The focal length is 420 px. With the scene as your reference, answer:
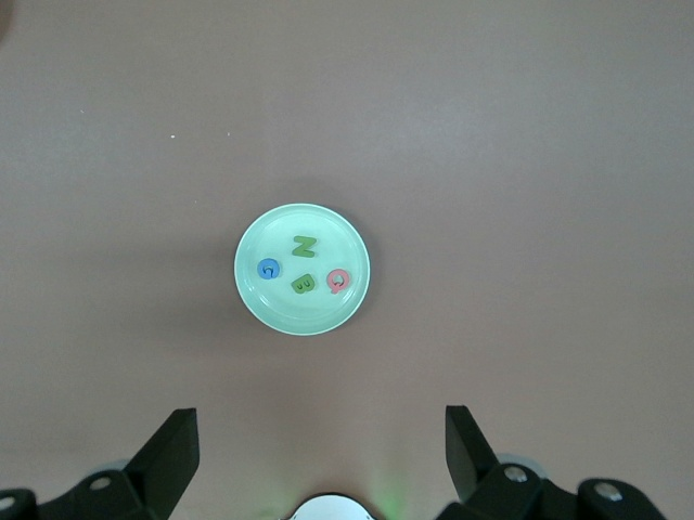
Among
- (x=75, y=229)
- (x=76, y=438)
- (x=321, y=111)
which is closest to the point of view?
(x=321, y=111)

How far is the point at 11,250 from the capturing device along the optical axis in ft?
2.113

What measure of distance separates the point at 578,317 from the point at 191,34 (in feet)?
2.323

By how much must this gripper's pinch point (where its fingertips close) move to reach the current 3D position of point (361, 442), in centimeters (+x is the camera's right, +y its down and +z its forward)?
(3.1, 24.2, 53.3)

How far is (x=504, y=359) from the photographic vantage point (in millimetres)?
664

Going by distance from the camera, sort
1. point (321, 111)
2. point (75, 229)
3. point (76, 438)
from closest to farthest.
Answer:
point (321, 111), point (75, 229), point (76, 438)

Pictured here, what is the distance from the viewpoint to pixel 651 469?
0.698 metres

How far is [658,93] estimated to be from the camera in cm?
58.3

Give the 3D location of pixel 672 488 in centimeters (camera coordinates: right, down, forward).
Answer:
(54.6, 38.3, 70.4)

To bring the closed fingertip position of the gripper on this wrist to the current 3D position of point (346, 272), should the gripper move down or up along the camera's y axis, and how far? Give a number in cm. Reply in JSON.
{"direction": "up", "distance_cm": 4.4}

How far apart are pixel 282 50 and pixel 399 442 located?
632 millimetres

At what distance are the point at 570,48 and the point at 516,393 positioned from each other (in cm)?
52.0

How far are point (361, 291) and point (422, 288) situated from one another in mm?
96

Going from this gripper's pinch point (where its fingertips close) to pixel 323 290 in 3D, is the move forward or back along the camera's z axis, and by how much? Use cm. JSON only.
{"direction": "forward", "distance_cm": 47.8}

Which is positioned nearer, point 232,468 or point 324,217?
point 324,217

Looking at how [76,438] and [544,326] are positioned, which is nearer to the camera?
[544,326]

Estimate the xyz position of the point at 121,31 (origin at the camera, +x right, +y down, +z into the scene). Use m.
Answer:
(-0.318, -0.322, 0.580)

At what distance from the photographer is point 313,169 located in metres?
0.612

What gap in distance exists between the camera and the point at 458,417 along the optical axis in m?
0.137

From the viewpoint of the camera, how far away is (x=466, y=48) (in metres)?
0.576

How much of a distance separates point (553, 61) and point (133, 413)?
843mm

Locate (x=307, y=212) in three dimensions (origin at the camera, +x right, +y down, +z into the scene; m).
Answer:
(-0.062, -0.072, 0.616)

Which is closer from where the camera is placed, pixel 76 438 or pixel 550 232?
pixel 550 232

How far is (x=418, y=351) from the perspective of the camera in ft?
2.178

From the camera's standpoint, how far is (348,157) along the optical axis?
23.93 inches

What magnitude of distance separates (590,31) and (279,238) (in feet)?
1.710

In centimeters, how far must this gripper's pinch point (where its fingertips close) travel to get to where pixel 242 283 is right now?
48.3
